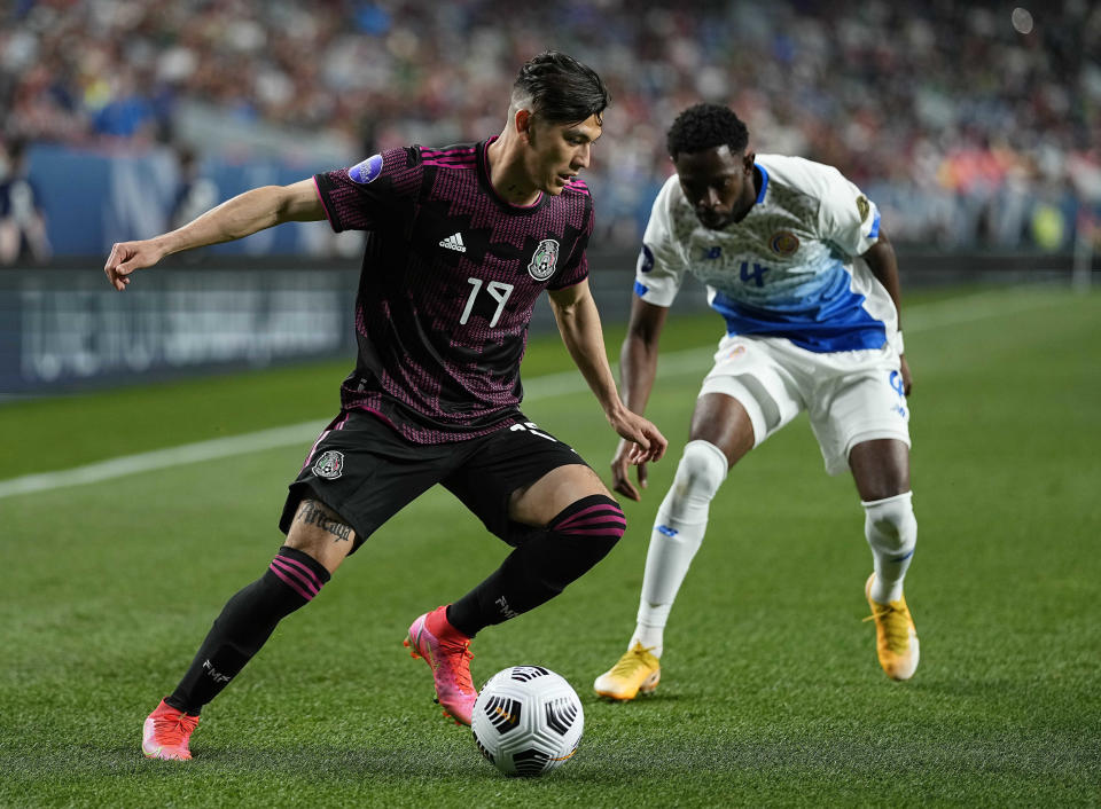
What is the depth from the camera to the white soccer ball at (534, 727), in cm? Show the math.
Opposite edges: (471, 720), (584, 720)
Actual size parallel to the image plane ≈ 30.5 cm
Apparent size = 584 - 471 = 113 px
Focal length ≈ 2940 px
Distance from the camera = focal length * actual size / apparent size = 2940 * 30.5 / 113 = 793.5 cm
